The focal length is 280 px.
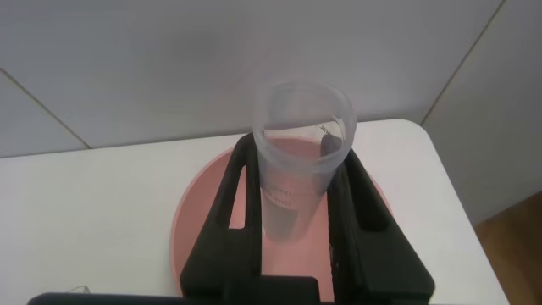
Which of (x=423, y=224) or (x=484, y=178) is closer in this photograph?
(x=423, y=224)

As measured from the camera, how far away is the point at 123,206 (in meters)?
0.276

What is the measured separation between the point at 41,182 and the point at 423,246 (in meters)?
0.392

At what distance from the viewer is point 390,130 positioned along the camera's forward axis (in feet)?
1.007

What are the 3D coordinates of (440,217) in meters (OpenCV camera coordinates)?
(0.159, 0.057, 0.252)

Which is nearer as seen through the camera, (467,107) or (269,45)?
(269,45)

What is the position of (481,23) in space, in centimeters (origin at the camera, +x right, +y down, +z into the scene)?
(17.7, -11.0, 22.7)

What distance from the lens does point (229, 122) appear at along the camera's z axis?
301 mm

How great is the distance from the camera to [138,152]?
1.018 feet

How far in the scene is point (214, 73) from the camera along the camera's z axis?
9.56 inches

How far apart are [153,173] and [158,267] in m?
0.099

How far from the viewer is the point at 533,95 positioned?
1.033ft

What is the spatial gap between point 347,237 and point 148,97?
239 millimetres

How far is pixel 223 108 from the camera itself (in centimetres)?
28.1

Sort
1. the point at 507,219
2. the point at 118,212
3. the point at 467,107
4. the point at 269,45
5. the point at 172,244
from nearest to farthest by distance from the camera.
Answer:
1. the point at 172,244
2. the point at 269,45
3. the point at 118,212
4. the point at 467,107
5. the point at 507,219

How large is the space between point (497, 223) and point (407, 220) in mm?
944

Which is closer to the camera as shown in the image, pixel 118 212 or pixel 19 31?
pixel 19 31

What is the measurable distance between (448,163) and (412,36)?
287 mm

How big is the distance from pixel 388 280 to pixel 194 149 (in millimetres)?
270

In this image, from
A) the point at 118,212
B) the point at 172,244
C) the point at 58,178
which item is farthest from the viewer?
the point at 58,178

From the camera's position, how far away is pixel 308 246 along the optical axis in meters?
0.237

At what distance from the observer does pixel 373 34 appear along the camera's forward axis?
0.740ft

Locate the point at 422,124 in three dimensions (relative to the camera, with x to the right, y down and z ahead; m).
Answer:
(0.191, -0.038, 0.340)
